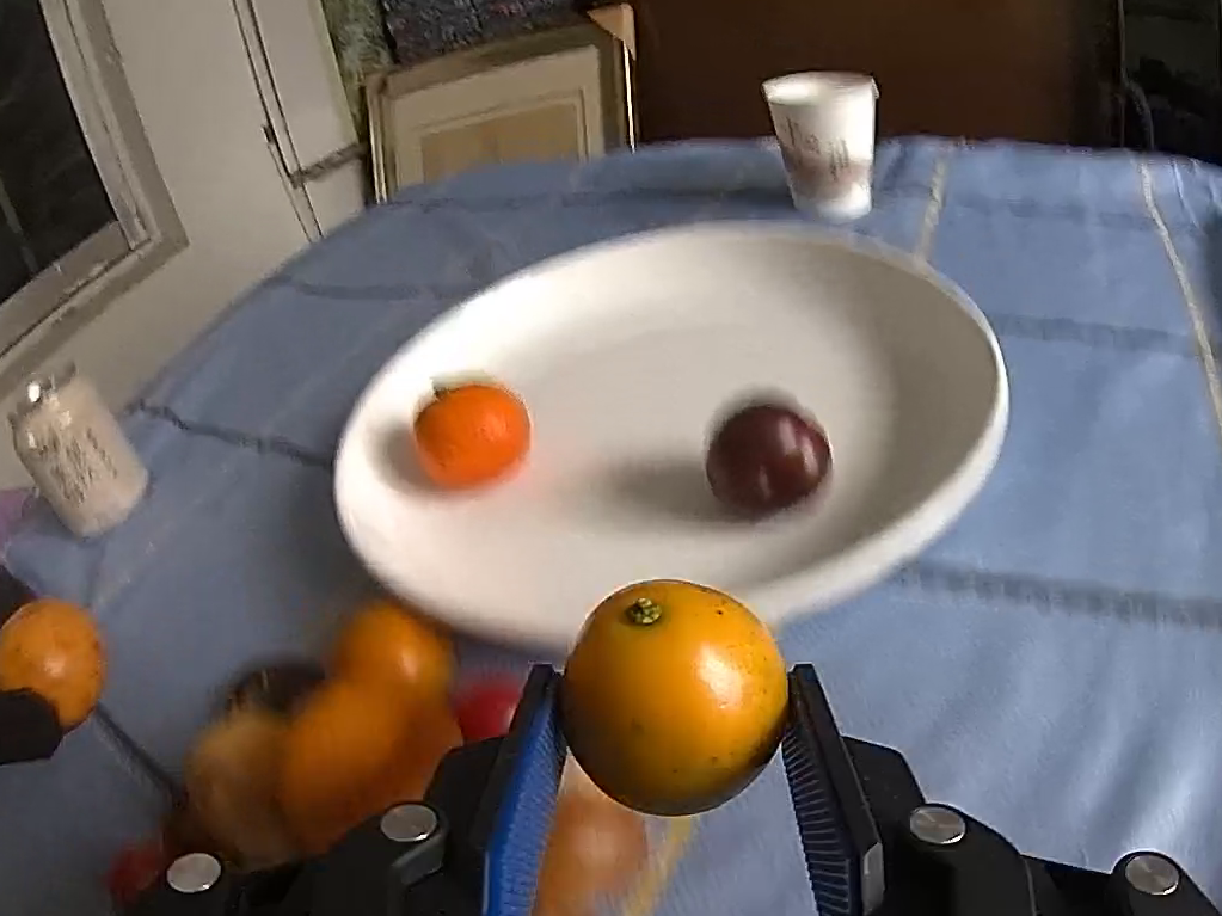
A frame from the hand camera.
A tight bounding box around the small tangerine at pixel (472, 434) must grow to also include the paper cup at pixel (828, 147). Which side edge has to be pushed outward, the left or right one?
right

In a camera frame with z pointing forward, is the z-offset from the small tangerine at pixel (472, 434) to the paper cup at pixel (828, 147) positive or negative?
positive

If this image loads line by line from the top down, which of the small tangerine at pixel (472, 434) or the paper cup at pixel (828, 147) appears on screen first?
the paper cup

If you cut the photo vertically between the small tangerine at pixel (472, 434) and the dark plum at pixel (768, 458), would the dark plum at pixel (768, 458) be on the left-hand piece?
no

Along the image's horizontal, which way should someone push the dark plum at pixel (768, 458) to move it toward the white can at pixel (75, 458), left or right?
left

